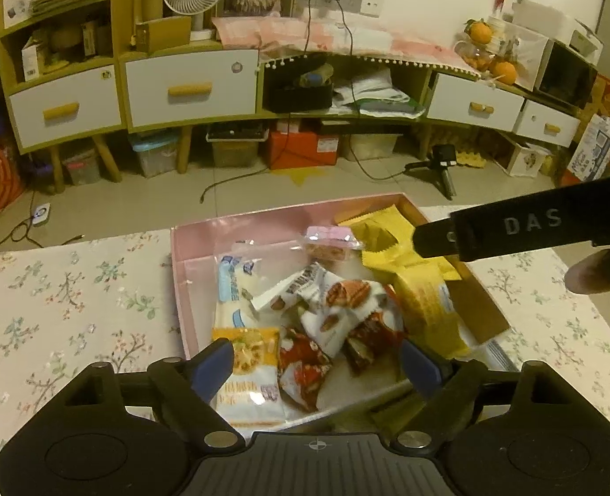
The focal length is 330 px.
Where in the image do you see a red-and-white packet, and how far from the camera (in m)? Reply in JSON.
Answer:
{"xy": [303, 370], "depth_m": 0.212}

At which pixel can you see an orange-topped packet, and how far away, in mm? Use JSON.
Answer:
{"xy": [250, 356], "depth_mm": 222}

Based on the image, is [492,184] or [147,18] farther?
[492,184]

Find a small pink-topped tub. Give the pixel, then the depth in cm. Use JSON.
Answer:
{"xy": [329, 243], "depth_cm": 25.8}

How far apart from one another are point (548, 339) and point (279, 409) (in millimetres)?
300

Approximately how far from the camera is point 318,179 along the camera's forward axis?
1.058 m

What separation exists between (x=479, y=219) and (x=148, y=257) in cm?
31.1

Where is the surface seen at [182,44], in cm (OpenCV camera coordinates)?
(-33.8, -55.5, 73.5)

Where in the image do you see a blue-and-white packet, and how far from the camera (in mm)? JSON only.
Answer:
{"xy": [232, 285], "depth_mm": 264}

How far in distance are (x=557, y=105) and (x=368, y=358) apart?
5.120 ft

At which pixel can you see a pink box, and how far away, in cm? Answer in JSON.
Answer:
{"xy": [194, 241], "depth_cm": 30.7}

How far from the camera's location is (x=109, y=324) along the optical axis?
260 mm

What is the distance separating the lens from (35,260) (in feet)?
0.977

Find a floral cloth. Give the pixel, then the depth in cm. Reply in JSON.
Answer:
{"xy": [75, 303], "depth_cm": 26.9}

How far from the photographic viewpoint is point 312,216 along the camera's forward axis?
0.343 m

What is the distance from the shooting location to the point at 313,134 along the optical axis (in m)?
1.014

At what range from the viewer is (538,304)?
1.063 ft

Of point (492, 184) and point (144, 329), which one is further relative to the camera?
point (492, 184)

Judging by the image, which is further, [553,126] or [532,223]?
[553,126]

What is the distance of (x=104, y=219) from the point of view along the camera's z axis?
0.835 m

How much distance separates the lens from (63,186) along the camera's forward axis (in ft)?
2.917

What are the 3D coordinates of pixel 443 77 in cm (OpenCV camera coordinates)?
(44.5, -56.8, 91.7)

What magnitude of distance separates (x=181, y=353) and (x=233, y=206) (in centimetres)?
70.9
